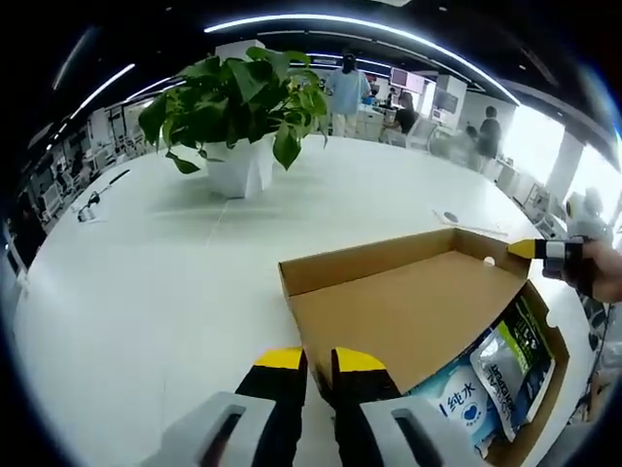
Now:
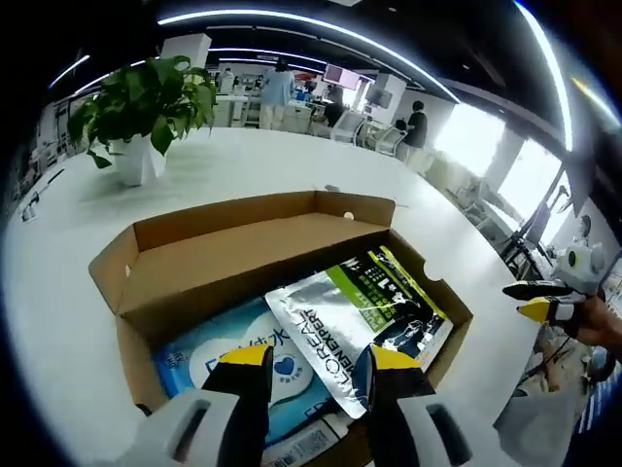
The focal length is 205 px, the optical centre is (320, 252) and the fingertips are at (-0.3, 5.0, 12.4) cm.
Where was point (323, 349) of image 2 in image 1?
[500, 395]
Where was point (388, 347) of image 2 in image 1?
[529, 388]
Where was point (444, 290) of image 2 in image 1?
[557, 335]
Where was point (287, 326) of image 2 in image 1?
[483, 381]
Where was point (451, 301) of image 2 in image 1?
[559, 344]
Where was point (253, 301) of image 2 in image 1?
[452, 362]
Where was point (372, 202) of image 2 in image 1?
[512, 251]
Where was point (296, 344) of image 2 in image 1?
[488, 396]
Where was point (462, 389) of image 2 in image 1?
out of view
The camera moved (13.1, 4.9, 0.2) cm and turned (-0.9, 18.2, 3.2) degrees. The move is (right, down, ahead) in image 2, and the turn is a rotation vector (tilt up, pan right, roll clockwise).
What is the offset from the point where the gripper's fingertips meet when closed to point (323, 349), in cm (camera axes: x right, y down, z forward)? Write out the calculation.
In image 1: (500, 395)
Lens distortion: too large to triangulate
Estimated depth ≈ 13.9 cm
Right of the camera ≈ 0.2 cm
Down from the camera ≈ 7.1 cm
From the fingertips = (right, down, depth) − fingertips = (0.2, 7.1, 13.9) − (-0.3, 5.0, 12.4) = (0.5, 2.1, 1.5) cm
Between the fingers? no
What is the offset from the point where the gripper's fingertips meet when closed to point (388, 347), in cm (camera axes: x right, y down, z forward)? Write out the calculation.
In image 1: (529, 388)
Lens distortion: too large to triangulate
Estimated depth ≈ 15.2 cm
Right of the camera ≈ 5.7 cm
Down from the camera ≈ 8.0 cm
From the fingertips = (right, down, depth) − fingertips = (5.7, 8.0, 15.2) − (-0.3, 5.0, 12.4) = (6.0, 3.0, 2.8) cm
Between the fingers? no
